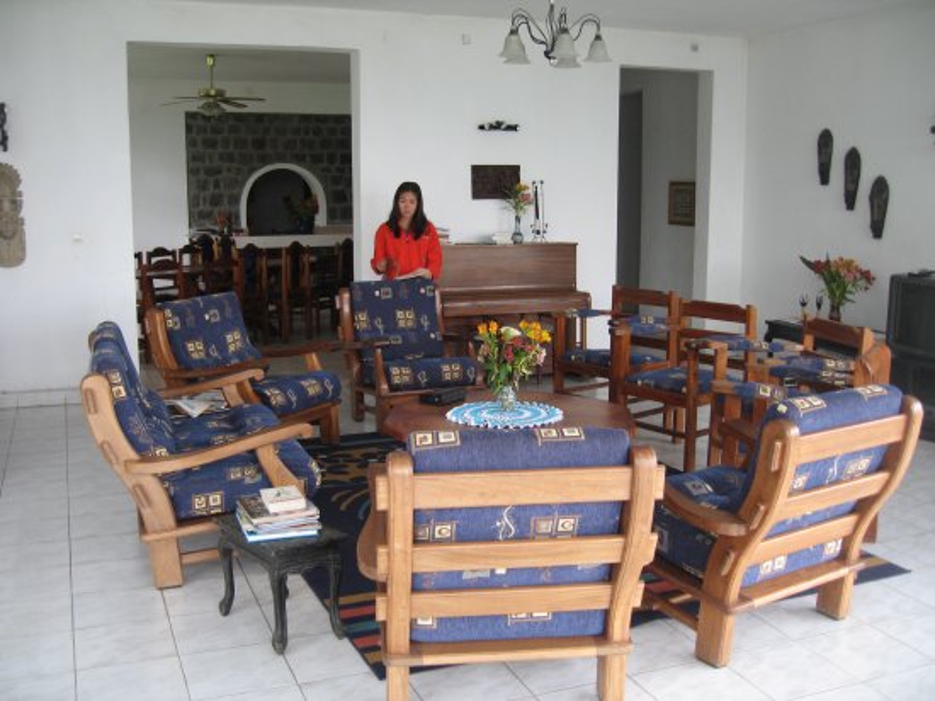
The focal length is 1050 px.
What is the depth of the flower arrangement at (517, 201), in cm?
811.7
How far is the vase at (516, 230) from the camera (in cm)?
800.8
